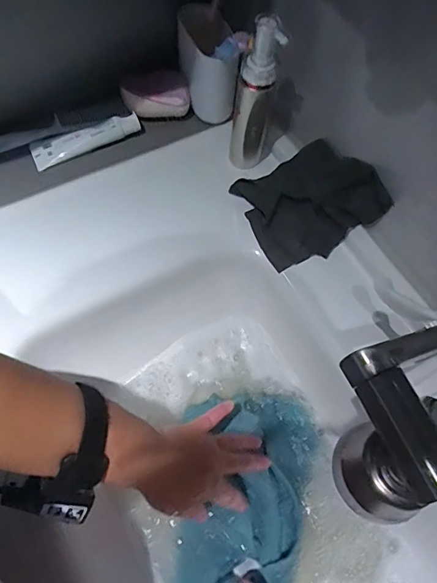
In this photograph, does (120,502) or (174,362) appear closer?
(120,502)

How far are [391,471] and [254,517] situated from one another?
0.290 meters

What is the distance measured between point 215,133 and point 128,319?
274mm

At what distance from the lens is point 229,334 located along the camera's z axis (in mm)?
554

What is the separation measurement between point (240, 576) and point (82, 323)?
0.313 metres

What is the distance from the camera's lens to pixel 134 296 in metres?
0.498

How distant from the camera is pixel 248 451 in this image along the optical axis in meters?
0.459

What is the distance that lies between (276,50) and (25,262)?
1.150 ft

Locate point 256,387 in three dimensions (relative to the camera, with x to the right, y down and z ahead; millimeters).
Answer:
(46, 118, 539)

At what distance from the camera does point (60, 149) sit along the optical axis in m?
0.543

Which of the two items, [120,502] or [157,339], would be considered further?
[157,339]

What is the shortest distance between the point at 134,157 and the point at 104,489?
394mm

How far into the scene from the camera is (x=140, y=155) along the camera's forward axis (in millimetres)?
567

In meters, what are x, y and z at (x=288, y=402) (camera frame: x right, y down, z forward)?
(0.084, 0.134, 0.529)

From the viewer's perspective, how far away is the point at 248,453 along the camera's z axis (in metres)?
0.456

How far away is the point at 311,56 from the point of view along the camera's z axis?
19.07 inches

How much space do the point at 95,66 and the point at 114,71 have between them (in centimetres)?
3.1

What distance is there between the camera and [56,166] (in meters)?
0.544

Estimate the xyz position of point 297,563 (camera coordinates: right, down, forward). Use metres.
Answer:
(0.083, 0.286, 0.463)

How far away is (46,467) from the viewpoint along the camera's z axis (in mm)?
309

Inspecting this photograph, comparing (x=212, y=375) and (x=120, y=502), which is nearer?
(x=120, y=502)
